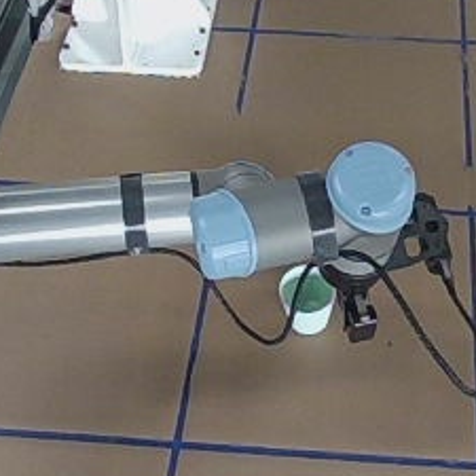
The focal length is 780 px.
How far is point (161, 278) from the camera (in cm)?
116.5
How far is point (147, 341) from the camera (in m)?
1.112
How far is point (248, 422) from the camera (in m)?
1.039
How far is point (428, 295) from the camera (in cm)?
115.7
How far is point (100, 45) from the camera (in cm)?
143.7
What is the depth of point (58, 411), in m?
1.051
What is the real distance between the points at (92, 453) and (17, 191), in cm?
42.3
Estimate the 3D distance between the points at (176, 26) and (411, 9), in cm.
45.2
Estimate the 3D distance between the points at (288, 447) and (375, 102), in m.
0.637
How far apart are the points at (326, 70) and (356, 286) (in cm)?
70.3
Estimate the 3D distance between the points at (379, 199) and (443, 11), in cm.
97.4
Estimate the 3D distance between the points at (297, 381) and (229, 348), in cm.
11.0
